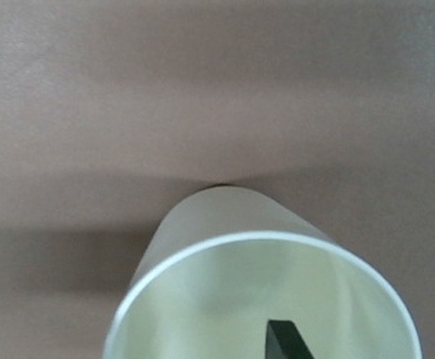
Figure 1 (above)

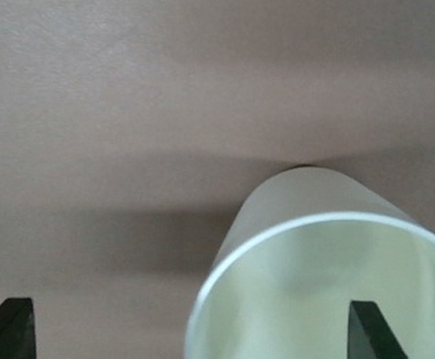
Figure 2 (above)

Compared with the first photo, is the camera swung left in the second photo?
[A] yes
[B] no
A
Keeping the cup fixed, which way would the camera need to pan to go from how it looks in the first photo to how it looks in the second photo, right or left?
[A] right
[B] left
B
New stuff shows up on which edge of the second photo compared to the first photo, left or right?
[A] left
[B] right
A
